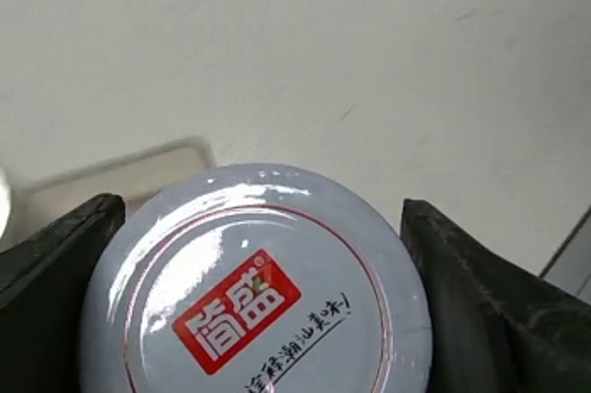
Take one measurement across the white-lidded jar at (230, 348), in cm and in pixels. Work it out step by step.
Actual size ≈ 5.6 cm
Opposite edges: (82, 348), (430, 348)
Size in pixels = 430 - 82 = 348 px
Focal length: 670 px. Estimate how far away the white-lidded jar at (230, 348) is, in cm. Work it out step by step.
Distance from the camera = focal length · actual size / size in pixels = 670 · 5.6 / 348 = 10.8 cm
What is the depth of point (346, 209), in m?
0.114
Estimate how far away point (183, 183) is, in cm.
11.8
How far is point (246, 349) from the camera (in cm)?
10.3
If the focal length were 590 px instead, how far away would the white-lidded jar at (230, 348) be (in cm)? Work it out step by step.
Distance from the camera = focal length · actual size / size in pixels = 590 · 5.6 / 348 = 9.5 cm
